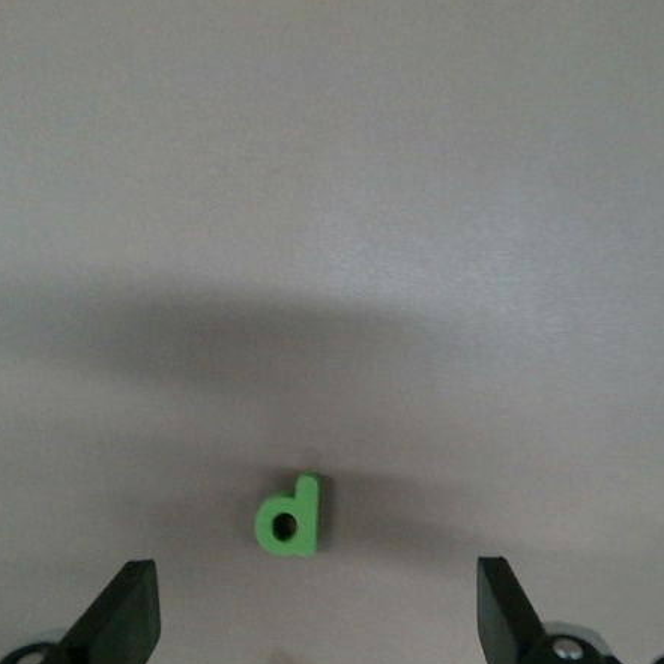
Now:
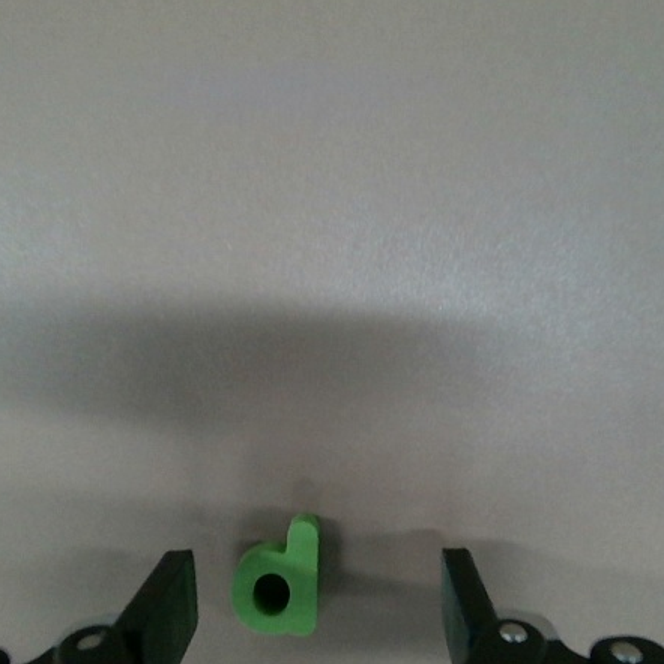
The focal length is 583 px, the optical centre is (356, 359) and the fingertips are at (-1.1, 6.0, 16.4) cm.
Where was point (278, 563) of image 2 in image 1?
[289, 505]
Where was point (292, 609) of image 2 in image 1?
[299, 537]
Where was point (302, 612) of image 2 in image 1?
[307, 540]
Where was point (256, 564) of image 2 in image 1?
[273, 505]
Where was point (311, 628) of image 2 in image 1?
[313, 552]
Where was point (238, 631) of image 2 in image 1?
[258, 551]
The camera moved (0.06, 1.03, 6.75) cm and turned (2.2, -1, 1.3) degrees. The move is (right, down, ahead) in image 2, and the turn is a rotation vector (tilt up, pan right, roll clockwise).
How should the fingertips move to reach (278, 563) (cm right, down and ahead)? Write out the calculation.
In image 1: (289, 505)
Lens distortion: small
Corrected for the turn = (289, 505) rotated by (-2.2, 1, -1.3) degrees = (302, 530)
Disparity in y = 530 - 563 = -33 px
Pixels from centre = 530 - 359 = 171 px
Depth = (focal length × move down - pixels from centre × move ahead) / disparity = (583 × 1.03 - 171 × 6.75) / (-33) = (600.49 - 1154.25) / (-33) = -553.76 / (-33) = 16.8 cm
Right of the camera = (x - centre x) × depth / focal length = (278 - 356) × 16.8 / 583 = -2.2 cm
Down from the camera = (y - centre y) × depth / focal length = (563 - 359) × 16.8 / 583 = 5.9 cm
Offset = (right, down, depth) - fingertips = (-2.2, 5.9, 16.8) - (-1.1, 6.0, 16.4) = (-1.1, -0.1, 0.4) cm
Between the fingers? yes
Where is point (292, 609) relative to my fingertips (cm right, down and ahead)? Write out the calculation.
In image 1: (299, 537)
Lens distortion: small
Corrected for the turn = (299, 537) rotated by (-2.2, 1, -1.3) degrees = (313, 563)
Disparity in y = 563 - 609 = -46 px
Pixels from centre = 563 - 359 = 204 px
Depth = (focal length × move down - pixels from centre × move ahead) / disparity = (583 × 1.03 - 204 × 6.75) / (-46) = (600.49 - 1377) / (-46) = -776.51 / (-46) = 16.9 cm
Right of the camera = (x - centre x) × depth / focal length = (292 - 356) × 16.9 / 583 = -1.9 cm
Down from the camera = (y - centre y) × depth / focal length = (609 - 359) × 16.9 / 583 = 7.2 cm
Offset = (right, down, depth) - fingertips = (-1.9, 7.2, 16.9) - (-1.1, 6.0, 16.4) = (-0.8, 1.2, 0.5) cm
Between the fingers? maybe
